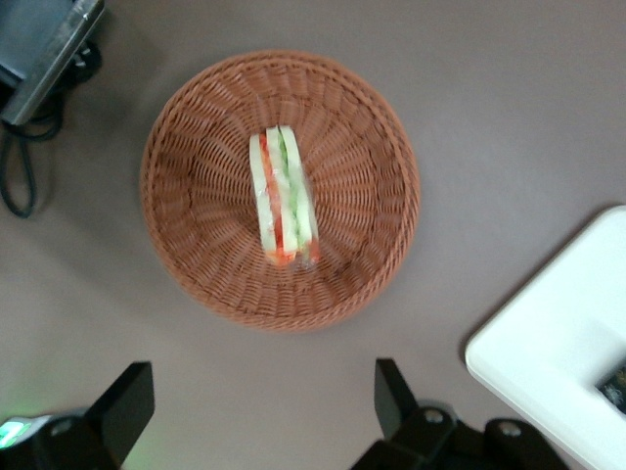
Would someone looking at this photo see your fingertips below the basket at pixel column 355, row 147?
yes

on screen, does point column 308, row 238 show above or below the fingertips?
above

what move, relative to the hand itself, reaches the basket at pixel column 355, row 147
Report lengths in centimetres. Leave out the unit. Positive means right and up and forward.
5.8, 11.0, 27.7

